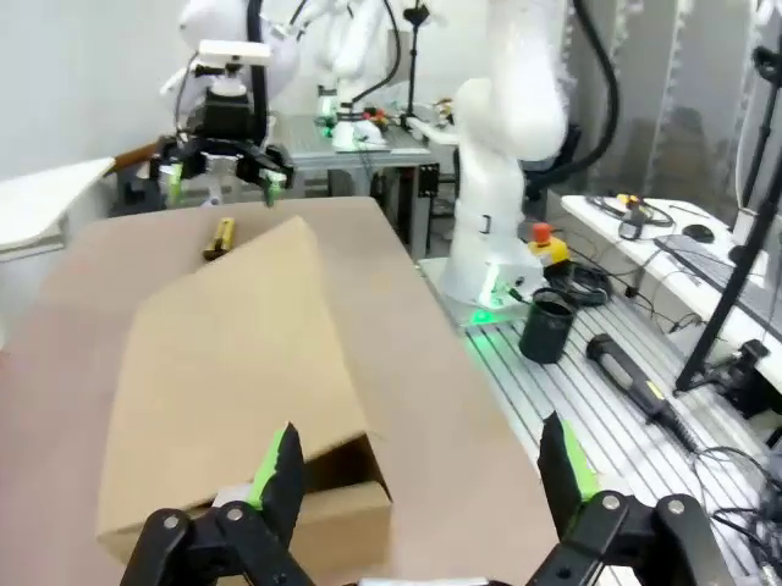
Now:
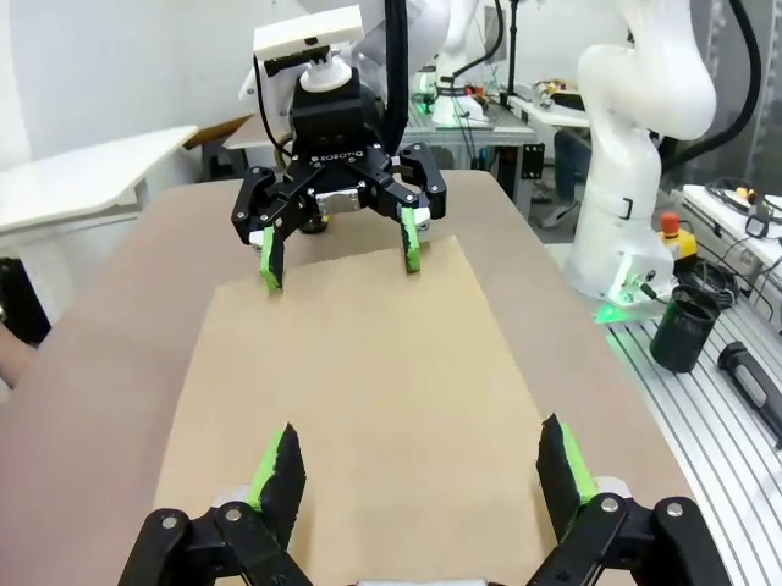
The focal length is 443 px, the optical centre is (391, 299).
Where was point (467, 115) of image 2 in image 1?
[365, 139]
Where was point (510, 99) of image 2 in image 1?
[408, 120]
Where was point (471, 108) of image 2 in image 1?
[369, 131]
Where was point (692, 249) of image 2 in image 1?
[563, 255]
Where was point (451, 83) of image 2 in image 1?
[350, 109]
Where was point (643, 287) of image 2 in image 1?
[511, 292]
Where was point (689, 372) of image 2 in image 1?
[556, 363]
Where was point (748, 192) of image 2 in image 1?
[628, 198]
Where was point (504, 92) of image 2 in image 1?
[403, 113]
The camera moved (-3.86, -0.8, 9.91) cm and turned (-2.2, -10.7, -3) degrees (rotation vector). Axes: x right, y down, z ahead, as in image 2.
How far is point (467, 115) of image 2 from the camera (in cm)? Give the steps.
In image 1: (365, 139)
Lens distortion: too large to triangulate
Depth: about 155.9 cm
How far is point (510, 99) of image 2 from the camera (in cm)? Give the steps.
In image 1: (408, 120)
Lens distortion: too large to triangulate
Depth: about 184.1 cm
